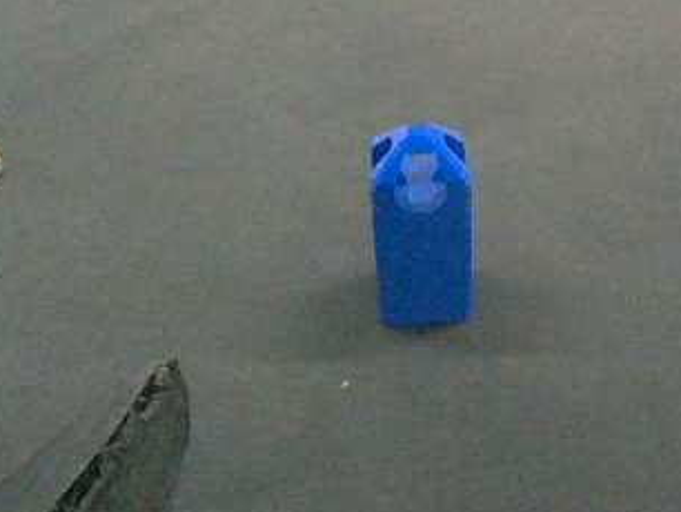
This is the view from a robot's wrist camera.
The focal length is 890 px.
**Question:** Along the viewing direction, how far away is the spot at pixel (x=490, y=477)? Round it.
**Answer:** 36 cm.

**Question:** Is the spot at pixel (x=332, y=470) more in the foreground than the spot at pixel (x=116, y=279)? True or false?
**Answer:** True.

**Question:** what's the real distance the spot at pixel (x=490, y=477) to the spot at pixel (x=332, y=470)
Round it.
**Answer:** 6 cm.

